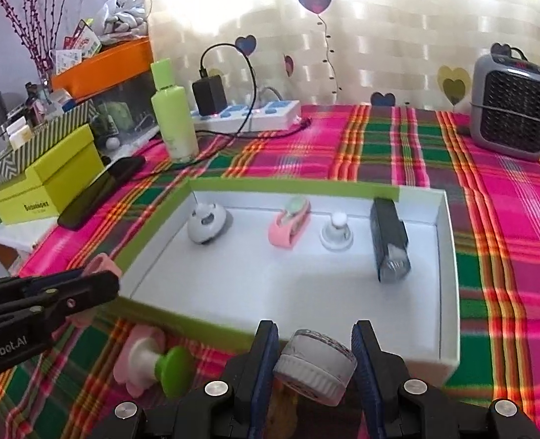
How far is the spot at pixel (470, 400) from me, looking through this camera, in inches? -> 4.6
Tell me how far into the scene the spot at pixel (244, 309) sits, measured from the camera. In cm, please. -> 20.3
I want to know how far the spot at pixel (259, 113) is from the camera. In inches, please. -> 18.0
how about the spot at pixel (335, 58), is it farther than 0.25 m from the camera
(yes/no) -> yes
